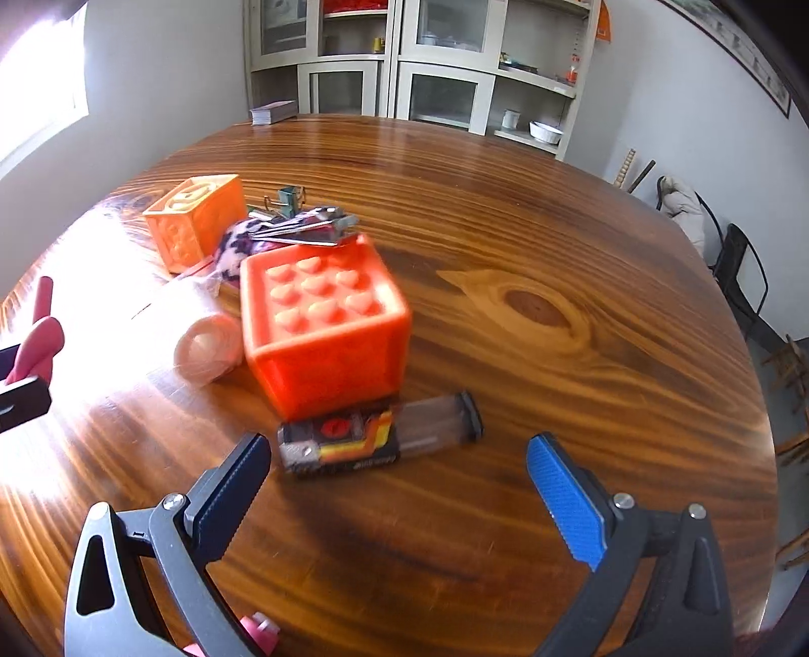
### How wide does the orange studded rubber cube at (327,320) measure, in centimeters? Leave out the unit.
5.5

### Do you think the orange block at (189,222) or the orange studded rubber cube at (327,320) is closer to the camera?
orange studded rubber cube

